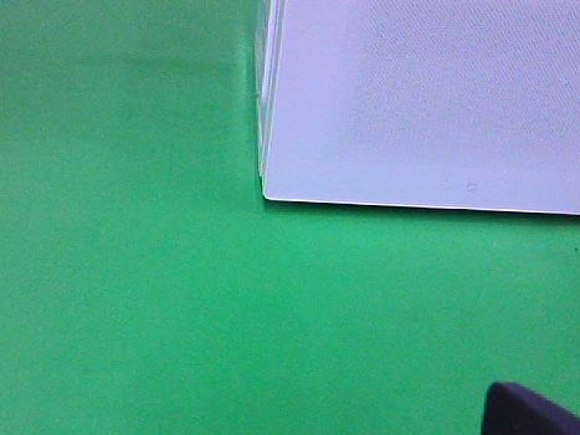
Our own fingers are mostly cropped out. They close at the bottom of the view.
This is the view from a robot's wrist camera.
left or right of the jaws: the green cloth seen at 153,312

Left.

